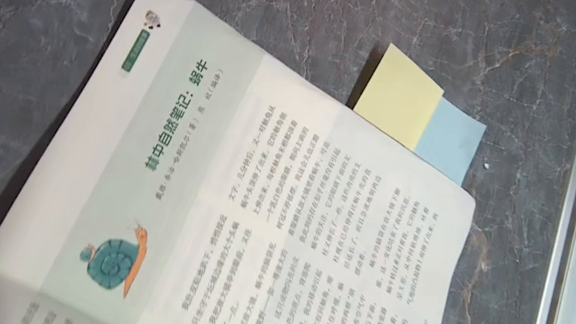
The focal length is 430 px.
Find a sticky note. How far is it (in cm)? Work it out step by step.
Pixel: (397, 103)
Endpoints: (380, 129), (420, 69)
Size in pixels = √((420 − 380)² + (129 − 69)²) = 72 px
True size ≈ 5.2 cm
Distance = focal length × true size ÷ size in pixels = 430 × 5.2 ÷ 72 = 31.1 cm
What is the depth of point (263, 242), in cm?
25.3
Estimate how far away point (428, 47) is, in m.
0.312
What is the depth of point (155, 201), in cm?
23.8
